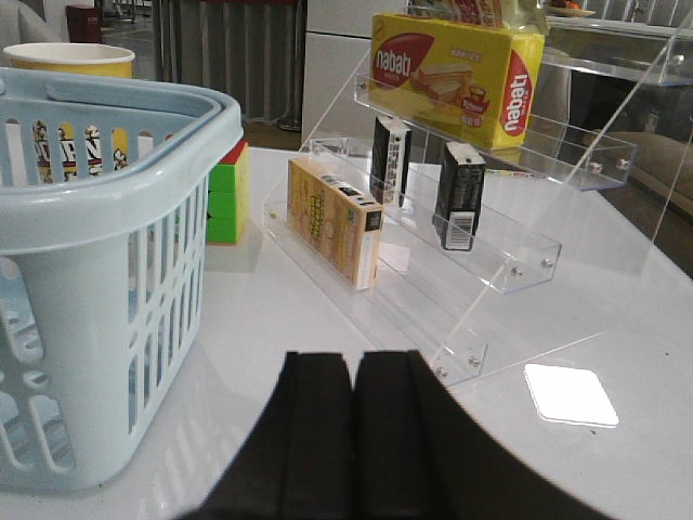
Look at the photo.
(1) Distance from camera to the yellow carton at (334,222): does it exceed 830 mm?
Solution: no
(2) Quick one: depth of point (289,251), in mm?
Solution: about 574 mm
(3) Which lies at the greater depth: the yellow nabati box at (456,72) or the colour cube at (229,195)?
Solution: the colour cube
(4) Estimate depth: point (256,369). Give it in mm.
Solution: about 399 mm
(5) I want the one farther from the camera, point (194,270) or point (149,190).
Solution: point (194,270)
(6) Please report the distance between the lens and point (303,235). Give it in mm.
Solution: about 576 mm
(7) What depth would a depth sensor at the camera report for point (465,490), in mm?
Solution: about 72 mm
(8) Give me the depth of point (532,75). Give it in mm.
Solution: about 436 mm
